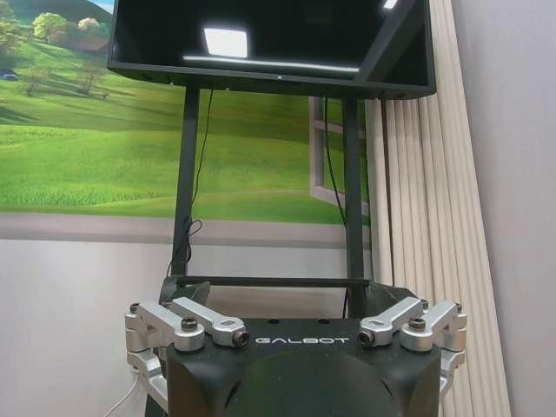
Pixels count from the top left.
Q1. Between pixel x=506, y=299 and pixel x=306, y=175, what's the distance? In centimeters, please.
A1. 73.7

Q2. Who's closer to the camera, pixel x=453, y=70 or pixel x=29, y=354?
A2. pixel x=29, y=354

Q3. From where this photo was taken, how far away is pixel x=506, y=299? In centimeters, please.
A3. 103.1

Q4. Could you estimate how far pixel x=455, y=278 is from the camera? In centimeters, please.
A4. 104.0

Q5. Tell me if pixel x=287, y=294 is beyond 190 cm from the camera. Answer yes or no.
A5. No.

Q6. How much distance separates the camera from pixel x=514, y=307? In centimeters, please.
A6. 100.3

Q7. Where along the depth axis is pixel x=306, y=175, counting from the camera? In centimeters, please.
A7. 119.8

